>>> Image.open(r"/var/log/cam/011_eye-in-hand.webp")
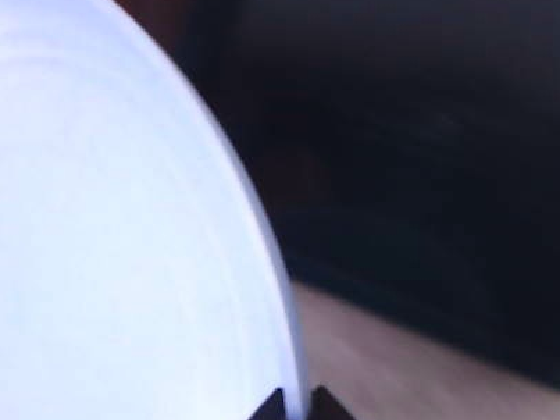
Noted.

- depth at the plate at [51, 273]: 0.157 metres
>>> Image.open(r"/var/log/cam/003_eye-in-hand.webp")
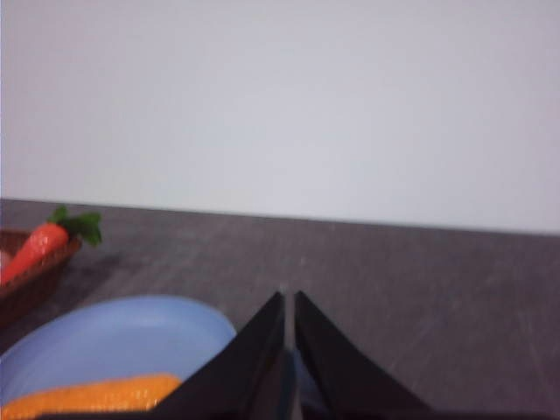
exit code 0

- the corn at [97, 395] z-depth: 0.272 metres
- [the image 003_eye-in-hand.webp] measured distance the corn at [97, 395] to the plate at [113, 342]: 0.125 metres
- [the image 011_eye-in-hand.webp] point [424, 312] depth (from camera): 0.237 metres
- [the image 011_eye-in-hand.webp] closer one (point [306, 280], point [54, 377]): point [54, 377]
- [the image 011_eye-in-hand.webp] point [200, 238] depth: 0.132 metres
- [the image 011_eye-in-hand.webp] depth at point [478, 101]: 0.244 metres
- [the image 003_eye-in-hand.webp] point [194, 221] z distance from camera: 0.748 metres
